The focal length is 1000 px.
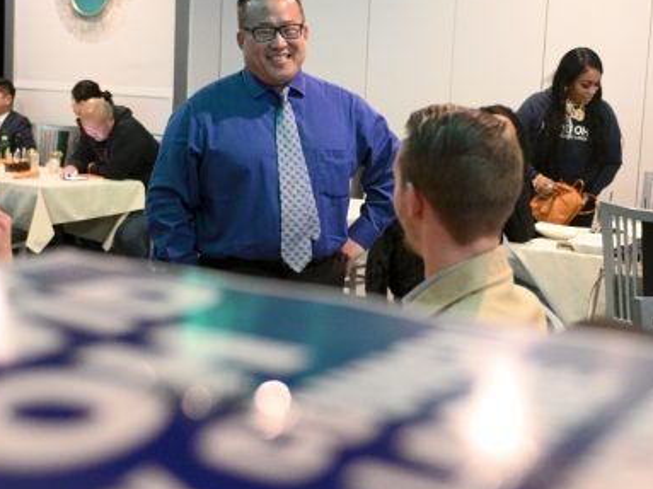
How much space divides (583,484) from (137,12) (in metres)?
7.52

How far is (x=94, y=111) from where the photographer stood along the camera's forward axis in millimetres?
5926

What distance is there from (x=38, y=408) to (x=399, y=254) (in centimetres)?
256

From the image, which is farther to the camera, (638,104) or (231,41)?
(231,41)

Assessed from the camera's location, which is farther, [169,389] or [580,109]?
[580,109]

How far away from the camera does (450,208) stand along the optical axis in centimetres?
174

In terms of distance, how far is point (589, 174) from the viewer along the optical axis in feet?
16.8

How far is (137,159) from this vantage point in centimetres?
573

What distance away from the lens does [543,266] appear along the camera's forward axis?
3656 mm

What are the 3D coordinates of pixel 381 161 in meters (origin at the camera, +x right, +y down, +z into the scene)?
(0.16, -0.24, 2.90)

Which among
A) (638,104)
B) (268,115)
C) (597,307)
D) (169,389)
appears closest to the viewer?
(169,389)

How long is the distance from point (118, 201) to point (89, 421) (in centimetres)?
509

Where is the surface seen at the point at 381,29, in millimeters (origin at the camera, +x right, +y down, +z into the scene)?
(369, -1454, 6737)

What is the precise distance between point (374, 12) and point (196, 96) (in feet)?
14.1

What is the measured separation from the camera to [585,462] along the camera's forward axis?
1.27 feet

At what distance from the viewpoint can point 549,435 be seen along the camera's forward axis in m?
0.41

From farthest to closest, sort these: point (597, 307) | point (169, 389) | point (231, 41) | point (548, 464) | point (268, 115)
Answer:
1. point (231, 41)
2. point (597, 307)
3. point (268, 115)
4. point (169, 389)
5. point (548, 464)

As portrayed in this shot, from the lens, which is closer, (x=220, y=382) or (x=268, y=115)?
(x=220, y=382)

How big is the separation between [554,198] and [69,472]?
12.9ft

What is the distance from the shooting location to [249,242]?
2.58 m

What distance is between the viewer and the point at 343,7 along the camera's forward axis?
6846 mm

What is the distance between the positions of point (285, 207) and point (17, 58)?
246 inches

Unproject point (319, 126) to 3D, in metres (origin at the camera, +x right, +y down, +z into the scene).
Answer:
(-0.02, -0.32, 2.70)
